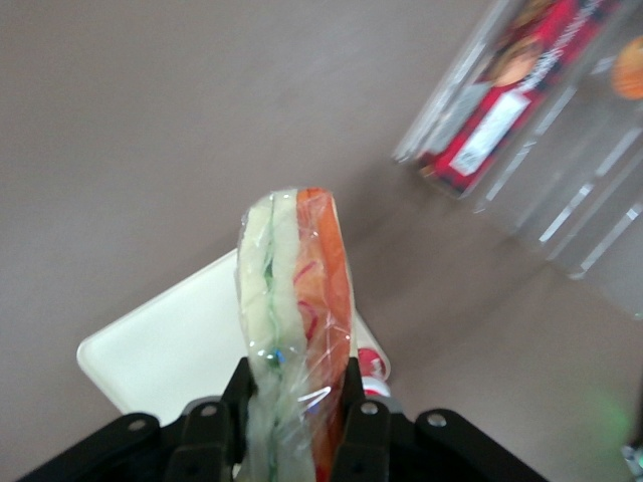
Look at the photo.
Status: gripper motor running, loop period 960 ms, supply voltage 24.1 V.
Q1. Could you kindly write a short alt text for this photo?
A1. A black robotic gripper holds a clear-wrapped, layered food item above a grey surface, with clear plastic packaging nearby.

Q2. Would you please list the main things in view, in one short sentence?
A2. In view are a wrapped item with pale and orange-red layers, black gripper jaws, a white rounded board-like object, a clear plastic container and a red printed label or package on a grey surface.

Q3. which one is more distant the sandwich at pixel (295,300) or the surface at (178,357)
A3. The surface at (178,357).

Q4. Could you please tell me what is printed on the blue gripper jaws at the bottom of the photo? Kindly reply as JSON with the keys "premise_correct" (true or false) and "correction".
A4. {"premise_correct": false, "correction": "The gripper jaws are black, not blue, and no printing is visible on them."}

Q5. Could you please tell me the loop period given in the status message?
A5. The loop period is 960 ms.

